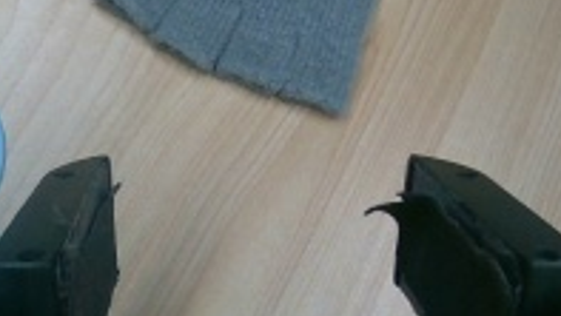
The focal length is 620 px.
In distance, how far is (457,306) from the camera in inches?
3.59

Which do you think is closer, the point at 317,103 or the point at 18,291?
the point at 18,291

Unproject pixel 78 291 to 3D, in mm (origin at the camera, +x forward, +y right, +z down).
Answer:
(78, -27, 18)

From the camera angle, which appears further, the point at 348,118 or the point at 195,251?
the point at 348,118

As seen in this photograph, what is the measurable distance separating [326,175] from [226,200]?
3.6 cm

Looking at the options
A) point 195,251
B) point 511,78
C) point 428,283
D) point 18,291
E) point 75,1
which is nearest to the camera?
point 18,291

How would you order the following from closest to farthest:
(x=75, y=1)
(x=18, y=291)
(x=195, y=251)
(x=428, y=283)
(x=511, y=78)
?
(x=18, y=291) → (x=428, y=283) → (x=195, y=251) → (x=75, y=1) → (x=511, y=78)

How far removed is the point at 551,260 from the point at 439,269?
0.069ft

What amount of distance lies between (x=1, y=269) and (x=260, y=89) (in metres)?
0.155

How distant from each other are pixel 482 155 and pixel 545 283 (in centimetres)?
16.2

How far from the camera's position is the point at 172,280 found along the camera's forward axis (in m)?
0.183

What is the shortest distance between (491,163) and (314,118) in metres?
0.067

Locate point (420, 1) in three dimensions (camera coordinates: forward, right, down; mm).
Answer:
(256, 54, -61)

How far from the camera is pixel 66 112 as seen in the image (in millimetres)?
197

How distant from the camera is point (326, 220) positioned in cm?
20.5

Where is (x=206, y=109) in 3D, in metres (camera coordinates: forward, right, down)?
(0.211, -0.026, -0.016)

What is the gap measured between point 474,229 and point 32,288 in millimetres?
60

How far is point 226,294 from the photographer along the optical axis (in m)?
0.186

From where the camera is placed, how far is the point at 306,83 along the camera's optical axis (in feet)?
0.726

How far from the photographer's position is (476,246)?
8.7 cm

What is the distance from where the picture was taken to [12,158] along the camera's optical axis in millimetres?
186

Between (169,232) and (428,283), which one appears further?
(169,232)

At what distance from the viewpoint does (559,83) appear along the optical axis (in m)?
0.257
